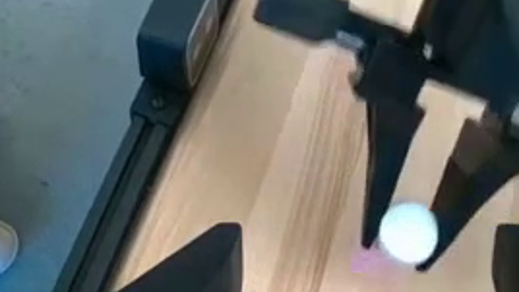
- Is the white cap at pixel (409,223)'s width bigger than 0.01 meters? Return JSON.
- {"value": true}
